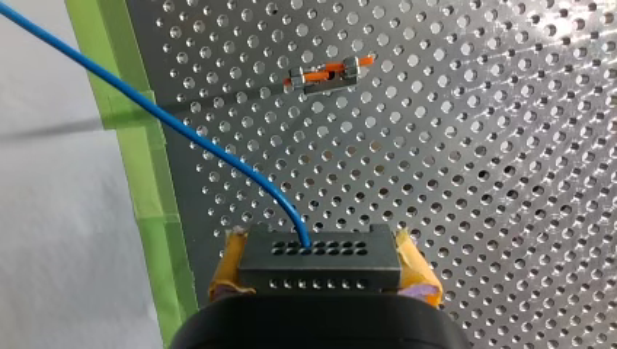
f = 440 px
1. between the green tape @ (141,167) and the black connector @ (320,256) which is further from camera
The green tape
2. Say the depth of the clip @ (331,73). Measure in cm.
19.7 cm
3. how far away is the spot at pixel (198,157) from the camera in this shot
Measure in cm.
37.5 cm
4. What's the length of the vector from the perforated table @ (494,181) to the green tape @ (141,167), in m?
0.297 m
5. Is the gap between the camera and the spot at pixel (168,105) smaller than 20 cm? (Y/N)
N
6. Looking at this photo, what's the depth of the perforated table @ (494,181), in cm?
35.6 cm
